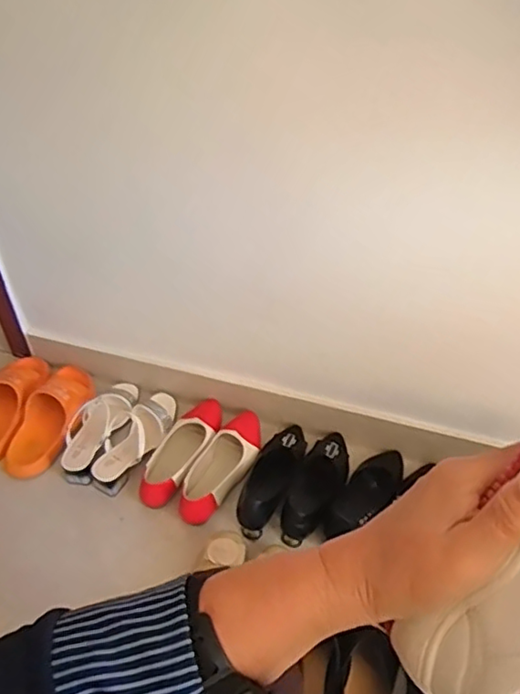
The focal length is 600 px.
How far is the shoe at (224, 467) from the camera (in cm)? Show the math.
Edge pixels: (258, 418), (181, 518)
Physical size parallel to the image plane ≈ 23.0 cm
Size in the image = √((258 - 181)² + (518 - 418)²) = 126 px
Depth = focal length × physical size / size in the image = 600 × 23.0 / 126 = 109.5 cm
